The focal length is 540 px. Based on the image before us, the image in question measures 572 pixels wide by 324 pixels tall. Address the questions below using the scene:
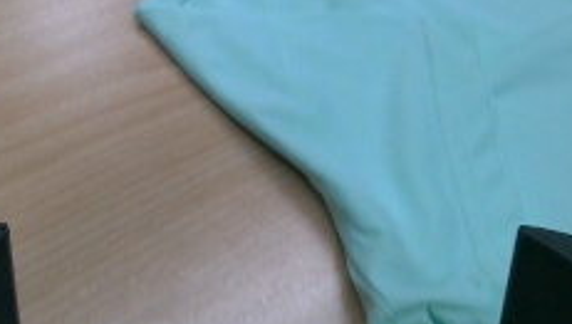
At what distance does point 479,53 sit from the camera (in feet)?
0.690

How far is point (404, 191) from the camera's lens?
166 millimetres

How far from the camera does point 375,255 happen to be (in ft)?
0.480

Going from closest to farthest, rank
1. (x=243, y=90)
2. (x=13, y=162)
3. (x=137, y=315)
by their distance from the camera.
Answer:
(x=137, y=315) < (x=13, y=162) < (x=243, y=90)

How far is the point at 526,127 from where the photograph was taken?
0.624 ft

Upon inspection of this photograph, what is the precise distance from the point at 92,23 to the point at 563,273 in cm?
17.9

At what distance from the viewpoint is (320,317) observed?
140 millimetres

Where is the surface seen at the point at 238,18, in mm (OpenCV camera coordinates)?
(-18, -53, 206)

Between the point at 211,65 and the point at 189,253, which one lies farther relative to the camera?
the point at 211,65

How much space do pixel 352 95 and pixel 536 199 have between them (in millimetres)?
65

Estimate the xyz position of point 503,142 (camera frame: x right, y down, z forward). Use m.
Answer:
(0.069, -0.006, 0.185)

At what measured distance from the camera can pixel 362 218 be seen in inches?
6.07

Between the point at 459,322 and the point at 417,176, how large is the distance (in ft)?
0.163

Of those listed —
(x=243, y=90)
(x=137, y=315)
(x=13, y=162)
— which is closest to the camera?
(x=137, y=315)

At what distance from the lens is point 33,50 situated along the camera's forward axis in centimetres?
19.0

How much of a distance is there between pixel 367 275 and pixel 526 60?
0.379 feet

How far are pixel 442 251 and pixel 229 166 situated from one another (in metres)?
0.066

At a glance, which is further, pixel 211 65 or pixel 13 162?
pixel 211 65

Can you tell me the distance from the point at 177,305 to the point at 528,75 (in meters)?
0.149

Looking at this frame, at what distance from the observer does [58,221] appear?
0.485ft

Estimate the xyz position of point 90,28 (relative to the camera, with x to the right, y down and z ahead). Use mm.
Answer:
(-74, -51, 200)

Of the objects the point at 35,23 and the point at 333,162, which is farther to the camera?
the point at 35,23

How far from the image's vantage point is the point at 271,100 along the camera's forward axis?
0.596 feet
